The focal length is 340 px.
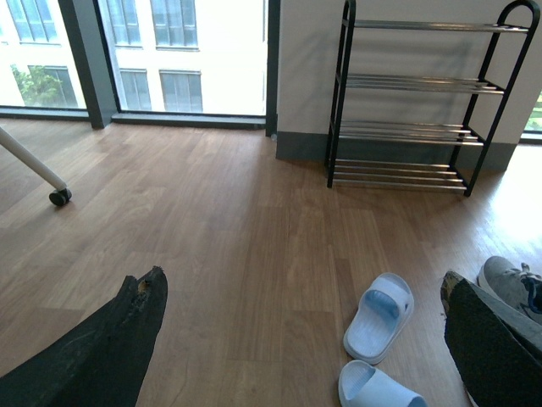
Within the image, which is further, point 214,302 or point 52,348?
point 214,302

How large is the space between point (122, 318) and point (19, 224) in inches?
44.03

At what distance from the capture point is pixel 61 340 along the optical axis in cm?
6.9

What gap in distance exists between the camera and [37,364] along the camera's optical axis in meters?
0.062

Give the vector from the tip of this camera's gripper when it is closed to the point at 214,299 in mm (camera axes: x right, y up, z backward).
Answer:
(-132, -176, -634)

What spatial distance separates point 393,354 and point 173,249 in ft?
1.839

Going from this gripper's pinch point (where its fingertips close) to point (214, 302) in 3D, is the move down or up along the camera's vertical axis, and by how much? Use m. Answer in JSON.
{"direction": "down", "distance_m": 0.180}

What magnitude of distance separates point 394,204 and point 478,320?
1043 mm

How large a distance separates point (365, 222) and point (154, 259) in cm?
58.6

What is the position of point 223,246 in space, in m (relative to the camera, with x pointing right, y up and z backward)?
(-0.125, -0.097, -0.879)

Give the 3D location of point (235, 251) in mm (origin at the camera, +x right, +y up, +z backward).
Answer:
(-90, -108, -864)

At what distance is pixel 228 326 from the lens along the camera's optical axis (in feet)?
2.228

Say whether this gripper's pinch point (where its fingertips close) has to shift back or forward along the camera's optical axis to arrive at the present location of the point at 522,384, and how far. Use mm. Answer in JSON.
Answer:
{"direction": "back", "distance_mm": 32}

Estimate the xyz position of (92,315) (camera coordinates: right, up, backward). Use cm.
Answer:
(-4.0, -2.4, -7.6)

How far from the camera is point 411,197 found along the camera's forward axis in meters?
1.113

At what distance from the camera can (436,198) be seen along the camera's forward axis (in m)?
1.106

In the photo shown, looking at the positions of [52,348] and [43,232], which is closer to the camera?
[52,348]

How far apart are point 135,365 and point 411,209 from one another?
107.0cm

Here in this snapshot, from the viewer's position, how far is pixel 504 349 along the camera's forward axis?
0.242 ft

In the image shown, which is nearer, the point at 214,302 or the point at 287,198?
the point at 214,302

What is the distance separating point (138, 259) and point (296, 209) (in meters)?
0.468

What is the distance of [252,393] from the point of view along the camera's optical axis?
56.5 cm

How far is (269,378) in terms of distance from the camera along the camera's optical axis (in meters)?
0.588

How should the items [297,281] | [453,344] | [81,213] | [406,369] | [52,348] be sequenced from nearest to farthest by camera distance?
[52,348]
[453,344]
[406,369]
[297,281]
[81,213]

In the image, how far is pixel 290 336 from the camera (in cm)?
66.2

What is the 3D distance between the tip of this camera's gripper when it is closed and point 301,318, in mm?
634

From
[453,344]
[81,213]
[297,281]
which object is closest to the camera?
[453,344]
